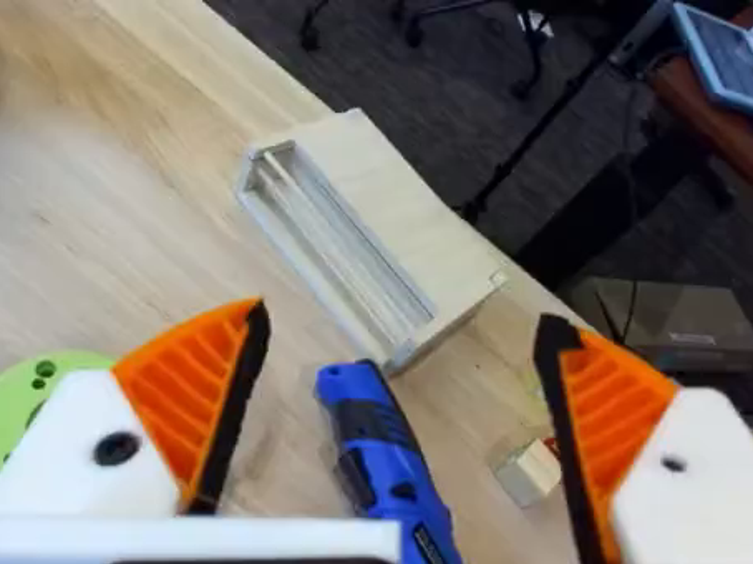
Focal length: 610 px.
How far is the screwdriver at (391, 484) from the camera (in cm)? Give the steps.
True size ≈ 4.7 cm
Endpoints: (353, 501), (426, 469)
Size in pixels = √((426 − 353)² + (501 − 469)²) = 80 px
Distance = focal length × true size / size in pixels = 610 × 4.7 / 80 = 35.8 cm
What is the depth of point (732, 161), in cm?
114.8
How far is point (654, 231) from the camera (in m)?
2.313
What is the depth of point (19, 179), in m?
0.393
